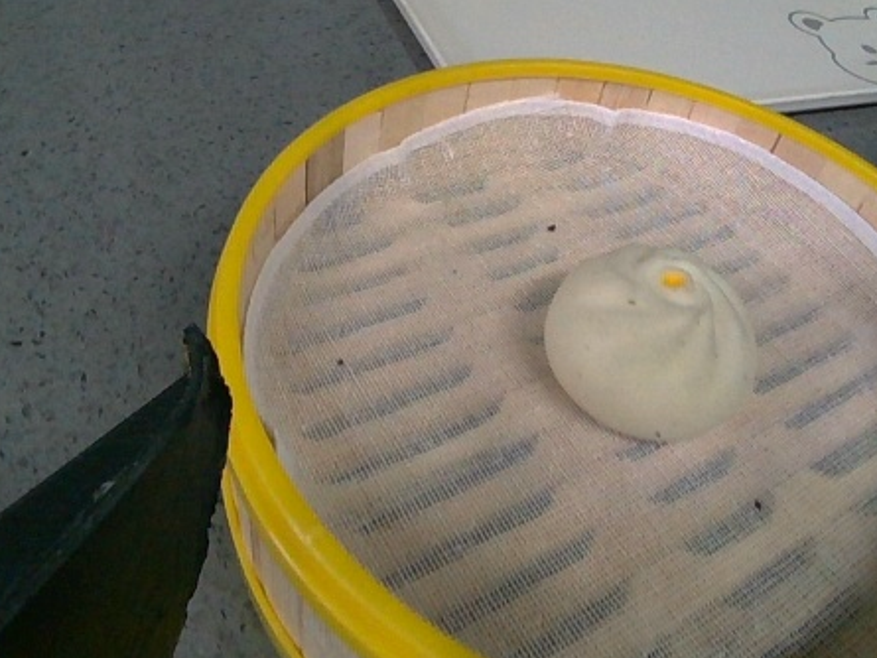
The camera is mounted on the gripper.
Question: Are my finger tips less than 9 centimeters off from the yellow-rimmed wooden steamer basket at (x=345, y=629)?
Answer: yep

